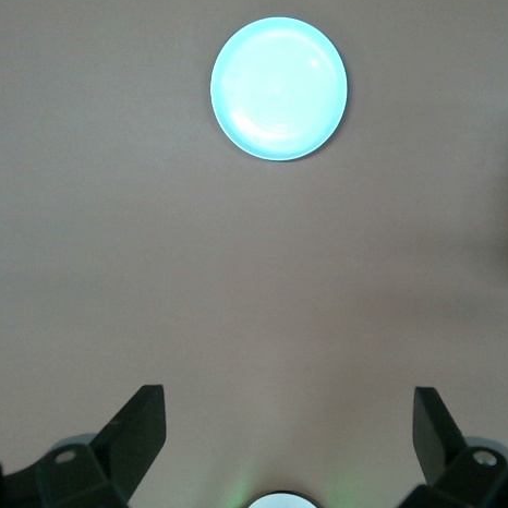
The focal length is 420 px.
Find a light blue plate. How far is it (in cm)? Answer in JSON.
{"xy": [279, 85], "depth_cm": 57.6}
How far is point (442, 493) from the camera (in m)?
0.086
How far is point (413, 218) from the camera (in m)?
0.608
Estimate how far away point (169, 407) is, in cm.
67.8
